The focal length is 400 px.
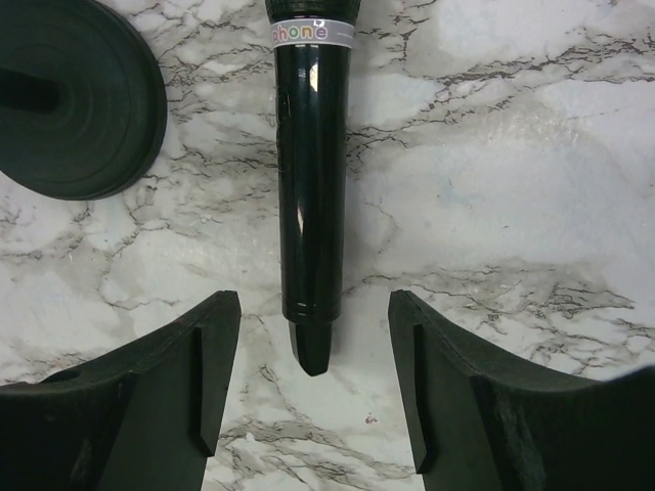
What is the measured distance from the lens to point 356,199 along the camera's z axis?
21.5 centimetres

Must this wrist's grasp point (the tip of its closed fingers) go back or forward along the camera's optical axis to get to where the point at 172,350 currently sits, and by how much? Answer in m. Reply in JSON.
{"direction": "back", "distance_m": 0.060}

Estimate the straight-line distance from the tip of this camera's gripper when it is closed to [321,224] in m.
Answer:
0.051

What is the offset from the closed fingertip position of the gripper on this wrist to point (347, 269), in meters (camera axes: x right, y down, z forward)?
(0.016, -0.007, 0.076)

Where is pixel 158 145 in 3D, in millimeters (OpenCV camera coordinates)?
(-97, -58, 226)

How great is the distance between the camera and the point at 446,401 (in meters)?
0.078

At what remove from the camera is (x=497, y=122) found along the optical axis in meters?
0.193

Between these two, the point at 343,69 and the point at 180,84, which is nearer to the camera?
the point at 343,69

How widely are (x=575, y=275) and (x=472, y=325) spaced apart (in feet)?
0.188

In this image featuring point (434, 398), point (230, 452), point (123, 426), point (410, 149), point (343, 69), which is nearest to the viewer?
point (123, 426)

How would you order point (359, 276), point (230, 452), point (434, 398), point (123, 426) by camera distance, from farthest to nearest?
point (230, 452)
point (359, 276)
point (434, 398)
point (123, 426)

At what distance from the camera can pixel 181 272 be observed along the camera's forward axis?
0.806ft

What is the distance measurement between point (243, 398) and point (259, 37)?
213mm

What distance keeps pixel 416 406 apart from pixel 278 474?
0.666 ft

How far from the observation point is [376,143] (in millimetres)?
206

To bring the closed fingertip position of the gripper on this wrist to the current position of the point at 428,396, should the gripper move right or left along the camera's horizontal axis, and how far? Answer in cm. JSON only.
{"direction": "right", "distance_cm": 2.9}

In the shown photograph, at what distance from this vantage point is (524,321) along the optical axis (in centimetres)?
21.2

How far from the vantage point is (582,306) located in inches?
8.06

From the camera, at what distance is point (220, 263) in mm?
239

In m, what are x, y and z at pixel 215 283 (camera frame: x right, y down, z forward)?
(-0.069, 0.022, 0.243)

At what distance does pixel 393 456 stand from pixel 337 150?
18.9cm

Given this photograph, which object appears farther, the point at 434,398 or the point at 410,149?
the point at 410,149

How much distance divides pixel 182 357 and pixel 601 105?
20.4 centimetres

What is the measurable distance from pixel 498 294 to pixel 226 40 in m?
0.196

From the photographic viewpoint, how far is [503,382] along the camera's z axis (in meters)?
0.064

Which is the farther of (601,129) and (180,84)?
(180,84)

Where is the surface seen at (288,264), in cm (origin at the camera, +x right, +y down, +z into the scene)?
(-2.1, 0.8, 20.0)
